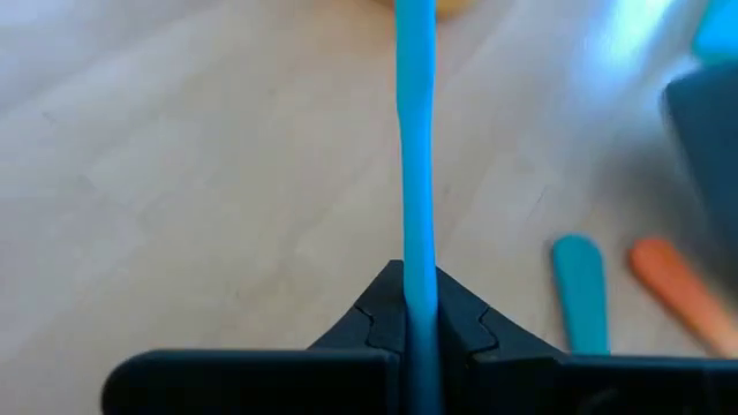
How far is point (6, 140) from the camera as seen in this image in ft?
0.52

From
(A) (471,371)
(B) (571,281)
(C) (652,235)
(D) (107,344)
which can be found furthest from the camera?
(C) (652,235)

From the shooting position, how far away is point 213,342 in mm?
130

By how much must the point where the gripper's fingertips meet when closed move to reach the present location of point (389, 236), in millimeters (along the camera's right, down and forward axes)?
(-3, -8, 50)

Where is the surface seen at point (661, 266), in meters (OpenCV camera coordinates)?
(0.129, 0.025, 0.165)

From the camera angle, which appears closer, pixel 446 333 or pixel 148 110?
pixel 446 333

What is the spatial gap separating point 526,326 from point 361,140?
11.0 centimetres

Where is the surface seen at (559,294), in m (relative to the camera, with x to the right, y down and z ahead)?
(0.079, 0.035, 0.156)

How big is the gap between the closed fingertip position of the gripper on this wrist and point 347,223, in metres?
0.06

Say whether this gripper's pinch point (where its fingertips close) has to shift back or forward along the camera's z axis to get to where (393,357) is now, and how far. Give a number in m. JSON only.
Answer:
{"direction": "back", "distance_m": 0.073}

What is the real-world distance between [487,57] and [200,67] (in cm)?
16.4

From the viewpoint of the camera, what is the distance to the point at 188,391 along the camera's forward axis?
3.6 centimetres

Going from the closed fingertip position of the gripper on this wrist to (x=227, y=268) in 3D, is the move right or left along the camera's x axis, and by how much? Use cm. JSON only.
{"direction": "left", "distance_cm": 6.6}

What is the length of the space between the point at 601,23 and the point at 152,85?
0.950ft

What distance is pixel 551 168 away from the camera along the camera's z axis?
0.19 metres

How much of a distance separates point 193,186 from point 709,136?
0.23 meters

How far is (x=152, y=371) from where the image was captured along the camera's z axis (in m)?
0.04

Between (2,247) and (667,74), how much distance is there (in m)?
0.36

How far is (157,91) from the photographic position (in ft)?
0.59

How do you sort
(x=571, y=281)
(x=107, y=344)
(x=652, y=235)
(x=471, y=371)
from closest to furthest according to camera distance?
(x=471, y=371) < (x=107, y=344) < (x=571, y=281) < (x=652, y=235)

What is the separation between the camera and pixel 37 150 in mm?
157

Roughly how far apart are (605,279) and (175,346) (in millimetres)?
175

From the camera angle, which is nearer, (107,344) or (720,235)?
(107,344)

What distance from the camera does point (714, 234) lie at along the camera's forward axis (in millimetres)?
183

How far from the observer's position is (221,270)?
0.14 m

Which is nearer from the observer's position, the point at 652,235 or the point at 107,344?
the point at 107,344

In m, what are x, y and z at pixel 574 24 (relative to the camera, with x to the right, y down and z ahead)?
(0.140, -0.129, 0.255)
